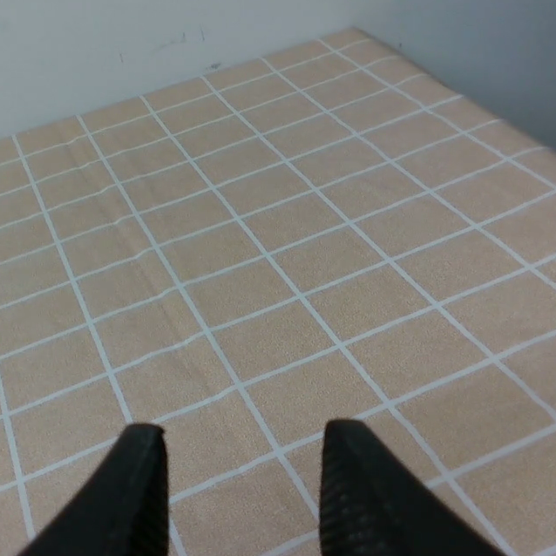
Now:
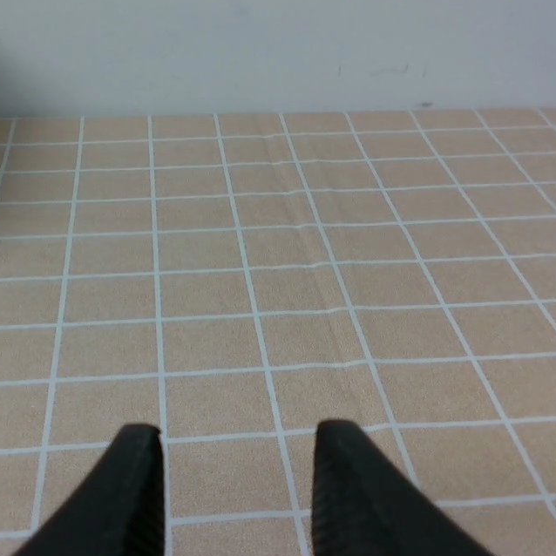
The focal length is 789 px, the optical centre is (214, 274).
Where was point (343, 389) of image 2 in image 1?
[186, 367]
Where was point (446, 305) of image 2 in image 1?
[268, 253]
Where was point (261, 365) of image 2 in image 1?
[103, 371]
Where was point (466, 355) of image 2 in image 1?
[294, 294]
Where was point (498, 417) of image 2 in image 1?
[332, 344]
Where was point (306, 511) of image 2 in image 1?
[171, 499]
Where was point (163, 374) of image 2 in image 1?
[7, 413]
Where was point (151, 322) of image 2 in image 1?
out of view
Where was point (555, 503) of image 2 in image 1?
[398, 407]
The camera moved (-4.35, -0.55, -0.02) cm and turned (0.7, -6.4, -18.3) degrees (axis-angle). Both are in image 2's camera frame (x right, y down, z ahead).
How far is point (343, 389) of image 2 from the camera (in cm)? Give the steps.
In image 1: (186, 367)
Lens distortion: small
Without the rotation = (186, 367) rotated by (-0.7, 6.4, 18.3) degrees = (243, 377)
Shift in x = 243 − 343 = -100 px
Pixels from centre = 243 − 214 = 29 px
Depth = (focal length × move right − pixels from centre × move ahead) ÷ shift = (789 × (-4.35) − 29 × (-0.02)) ÷ (-100) = (-3432.15 − (-0.58)) ÷ (-100) = -3431.57 ÷ (-100) = 34.3 cm
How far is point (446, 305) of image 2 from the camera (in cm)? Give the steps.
In image 1: (268, 253)
Lens distortion: small
Without the rotation = (268, 253) rotated by (-0.7, 6.4, 18.3) degrees = (358, 295)
Shift in x = 358 − 446 = -88 px
Pixels from centre = 358 − 214 = 144 px
Depth = (focal length × move right − pixels from centre × move ahead) ÷ shift = (789 × (-4.35) − 144 × (-0.02)) ÷ (-88) = (-3432.15 − (-2.88)) ÷ (-88) = -3429.27 ÷ (-88) = 39.0 cm
